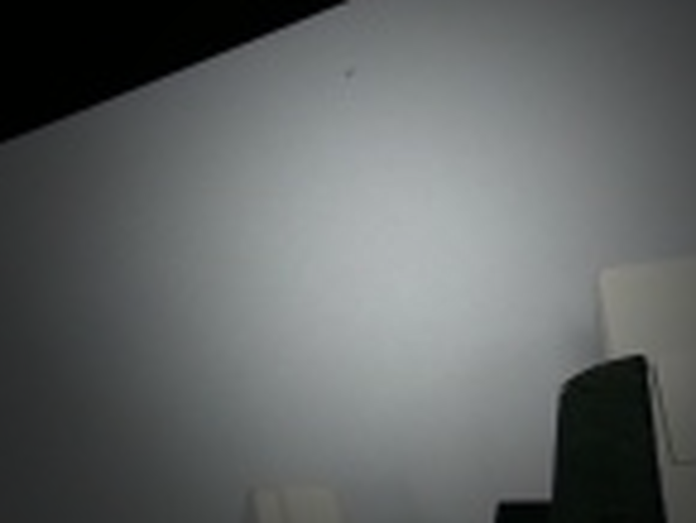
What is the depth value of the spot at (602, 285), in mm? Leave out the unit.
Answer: 242
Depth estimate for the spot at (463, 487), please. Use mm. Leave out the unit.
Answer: 237
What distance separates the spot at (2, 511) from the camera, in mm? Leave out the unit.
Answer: 267
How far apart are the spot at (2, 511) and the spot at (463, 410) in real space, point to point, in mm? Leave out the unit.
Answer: 111
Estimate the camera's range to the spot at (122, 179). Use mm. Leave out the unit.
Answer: 367
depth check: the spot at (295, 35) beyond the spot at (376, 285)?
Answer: yes
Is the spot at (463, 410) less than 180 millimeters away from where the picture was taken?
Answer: no
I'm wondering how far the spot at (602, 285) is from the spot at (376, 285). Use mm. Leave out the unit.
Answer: 76
